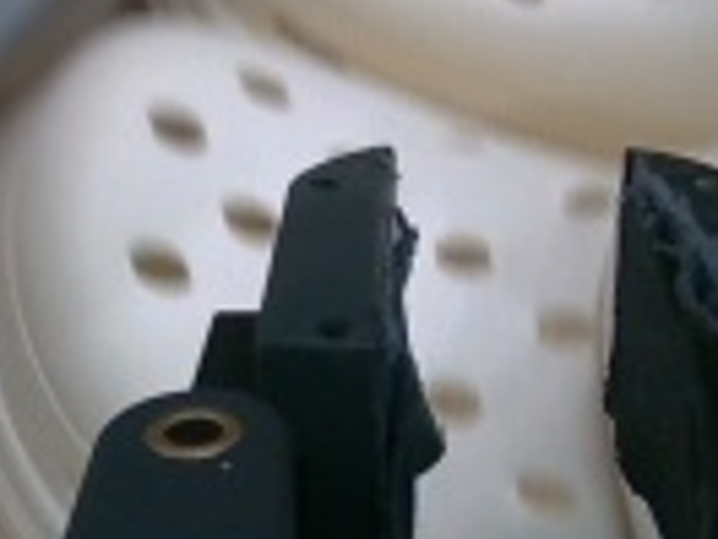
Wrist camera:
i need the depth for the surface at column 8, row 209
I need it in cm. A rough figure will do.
Approx. 19 centimetres.
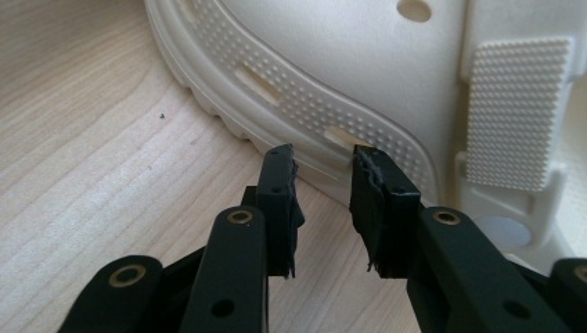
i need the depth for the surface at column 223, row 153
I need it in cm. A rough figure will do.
Approx. 13 centimetres.
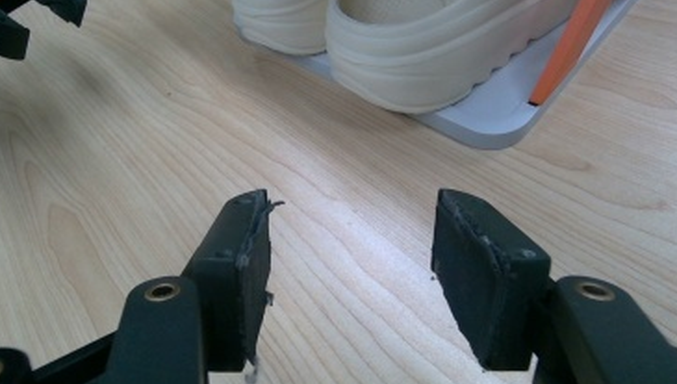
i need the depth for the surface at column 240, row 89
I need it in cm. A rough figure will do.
Approx. 29 centimetres.
